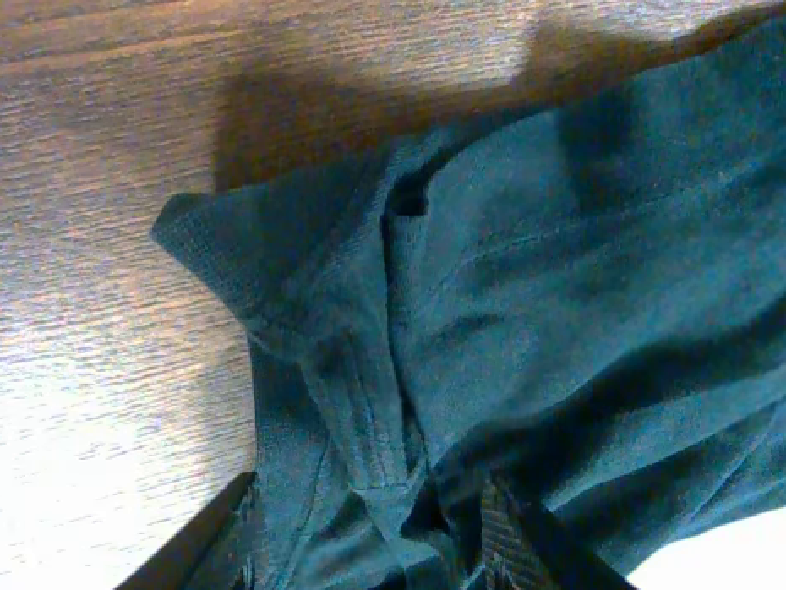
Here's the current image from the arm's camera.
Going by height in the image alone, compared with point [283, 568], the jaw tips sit higher.
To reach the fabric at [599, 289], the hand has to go right.
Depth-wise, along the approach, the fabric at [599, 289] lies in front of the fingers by 59 mm.
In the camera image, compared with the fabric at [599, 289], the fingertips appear lower.
